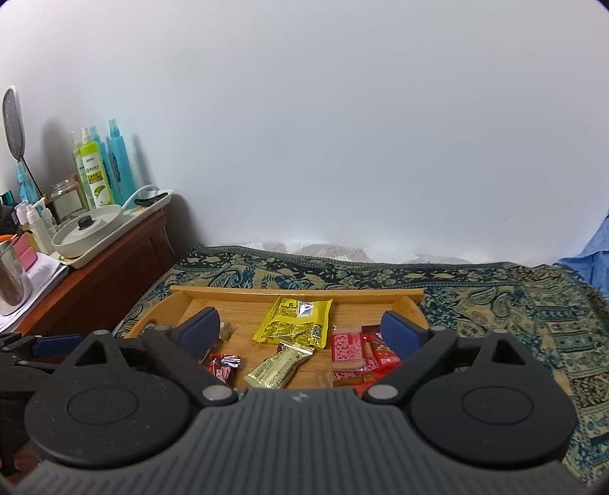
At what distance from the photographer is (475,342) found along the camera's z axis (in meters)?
0.08

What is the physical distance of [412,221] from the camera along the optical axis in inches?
19.30

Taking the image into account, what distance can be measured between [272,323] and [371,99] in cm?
36.6

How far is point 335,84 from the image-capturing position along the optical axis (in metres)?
0.41

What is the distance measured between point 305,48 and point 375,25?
0.12 metres

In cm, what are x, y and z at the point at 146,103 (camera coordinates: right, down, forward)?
(-33.8, -30.5, 50.1)

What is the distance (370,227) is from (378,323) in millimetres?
229

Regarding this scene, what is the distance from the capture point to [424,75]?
0.36 metres

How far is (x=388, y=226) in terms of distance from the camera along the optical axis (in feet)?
1.66

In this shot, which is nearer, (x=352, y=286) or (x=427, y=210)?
(x=352, y=286)

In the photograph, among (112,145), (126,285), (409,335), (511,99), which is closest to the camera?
(409,335)

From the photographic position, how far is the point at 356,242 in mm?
541

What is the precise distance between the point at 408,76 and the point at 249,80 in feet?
0.89

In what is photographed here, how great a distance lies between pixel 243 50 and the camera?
408 mm

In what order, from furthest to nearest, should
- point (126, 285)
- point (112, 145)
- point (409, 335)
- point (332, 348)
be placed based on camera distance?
point (112, 145) → point (126, 285) → point (332, 348) → point (409, 335)

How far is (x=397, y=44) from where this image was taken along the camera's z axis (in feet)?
1.13

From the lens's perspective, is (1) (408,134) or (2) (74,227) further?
(2) (74,227)

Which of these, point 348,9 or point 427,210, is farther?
point 427,210

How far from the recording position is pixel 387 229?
511mm

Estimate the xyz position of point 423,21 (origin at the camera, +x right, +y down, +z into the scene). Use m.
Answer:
(0.190, -0.344, 0.310)

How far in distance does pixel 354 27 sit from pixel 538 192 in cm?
43.4

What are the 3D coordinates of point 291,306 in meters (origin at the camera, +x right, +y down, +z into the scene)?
(-0.012, 0.079, 0.350)
